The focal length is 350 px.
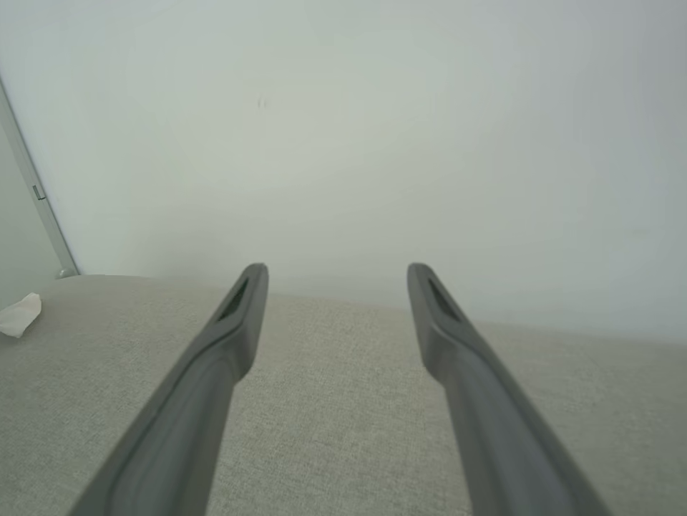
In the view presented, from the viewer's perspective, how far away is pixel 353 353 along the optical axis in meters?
0.355

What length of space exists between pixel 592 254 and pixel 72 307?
74.1 centimetres

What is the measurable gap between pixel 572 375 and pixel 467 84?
0.367 meters

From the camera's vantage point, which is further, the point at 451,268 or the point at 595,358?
the point at 451,268

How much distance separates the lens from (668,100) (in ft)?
1.320

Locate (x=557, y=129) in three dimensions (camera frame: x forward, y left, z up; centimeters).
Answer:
(45.0, -27.5, 16.6)

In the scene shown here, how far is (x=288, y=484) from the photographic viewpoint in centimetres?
23.3

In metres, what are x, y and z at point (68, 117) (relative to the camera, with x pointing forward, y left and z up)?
(0.698, 0.583, 0.298)

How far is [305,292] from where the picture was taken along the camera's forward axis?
681 millimetres

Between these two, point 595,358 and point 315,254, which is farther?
point 315,254

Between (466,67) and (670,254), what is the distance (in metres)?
0.372

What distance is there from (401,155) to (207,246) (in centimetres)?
43.8

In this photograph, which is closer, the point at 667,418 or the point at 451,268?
the point at 667,418

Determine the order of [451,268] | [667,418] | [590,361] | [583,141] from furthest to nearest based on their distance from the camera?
1. [451,268]
2. [583,141]
3. [590,361]
4. [667,418]

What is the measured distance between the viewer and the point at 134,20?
1.858 feet

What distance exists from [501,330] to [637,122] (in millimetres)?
307

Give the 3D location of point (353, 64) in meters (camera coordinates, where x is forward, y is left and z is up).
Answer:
(0.493, -0.013, 0.277)

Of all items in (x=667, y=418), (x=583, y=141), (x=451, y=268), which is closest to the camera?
(x=667, y=418)

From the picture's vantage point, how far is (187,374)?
0.070m

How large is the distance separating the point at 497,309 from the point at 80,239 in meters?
0.970

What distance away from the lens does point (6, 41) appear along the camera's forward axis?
671mm

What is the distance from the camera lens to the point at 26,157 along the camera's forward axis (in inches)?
30.73

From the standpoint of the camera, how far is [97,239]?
829 millimetres
